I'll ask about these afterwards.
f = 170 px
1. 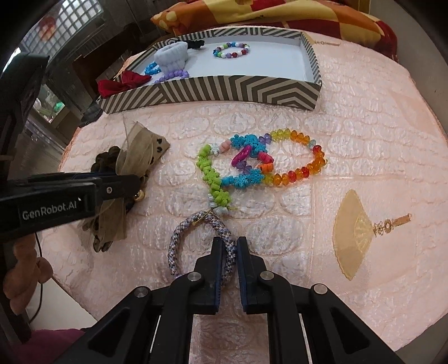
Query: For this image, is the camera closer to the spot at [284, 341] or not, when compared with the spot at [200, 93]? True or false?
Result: true
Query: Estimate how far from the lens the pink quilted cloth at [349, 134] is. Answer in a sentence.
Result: The pink quilted cloth at [349, 134] has a depth from the camera of 0.138 m.
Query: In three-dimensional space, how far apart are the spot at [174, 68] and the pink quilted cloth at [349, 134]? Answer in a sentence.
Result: The spot at [174, 68] and the pink quilted cloth at [349, 134] are 0.266 m apart.
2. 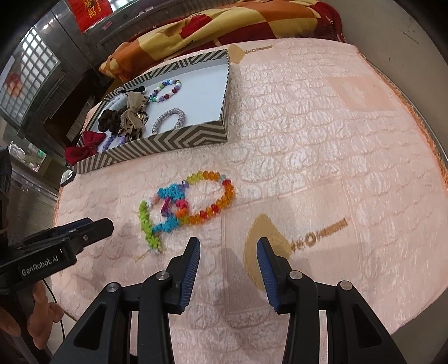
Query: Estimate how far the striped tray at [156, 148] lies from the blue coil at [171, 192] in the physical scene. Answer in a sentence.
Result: The direct distance between the blue coil at [171, 192] and the striped tray at [156, 148] works out to 0.070 m.
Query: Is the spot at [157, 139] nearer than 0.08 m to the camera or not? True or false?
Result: false
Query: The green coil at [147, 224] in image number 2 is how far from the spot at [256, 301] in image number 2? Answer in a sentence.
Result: The estimated distance from the green coil at [147, 224] in image number 2 to the spot at [256, 301] in image number 2 is 0.132 m.
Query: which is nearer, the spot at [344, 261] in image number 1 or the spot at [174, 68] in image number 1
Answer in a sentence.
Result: Looking at the spot at [344, 261] in image number 1 and the spot at [174, 68] in image number 1, what sits nearer the lens is the spot at [344, 261] in image number 1.
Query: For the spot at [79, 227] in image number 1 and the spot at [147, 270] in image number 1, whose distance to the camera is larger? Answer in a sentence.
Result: Of the two, the spot at [79, 227] in image number 1 and the spot at [147, 270] in image number 1, the farther is the spot at [79, 227] in image number 1.
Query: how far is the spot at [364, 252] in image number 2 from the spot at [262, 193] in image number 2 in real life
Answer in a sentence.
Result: The Euclidean distance from the spot at [262, 193] in image number 2 to the spot at [364, 252] in image number 2 measures 0.121 m.
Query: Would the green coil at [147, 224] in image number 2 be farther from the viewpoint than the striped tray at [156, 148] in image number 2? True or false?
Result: false
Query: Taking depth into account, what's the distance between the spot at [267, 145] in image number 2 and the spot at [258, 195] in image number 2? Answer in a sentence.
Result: distance from the spot at [267, 145] in image number 2 to the spot at [258, 195] in image number 2 is roughly 0.061 m
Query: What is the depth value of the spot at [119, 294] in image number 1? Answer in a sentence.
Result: The photo places the spot at [119, 294] in image number 1 at a depth of 0.121 m.
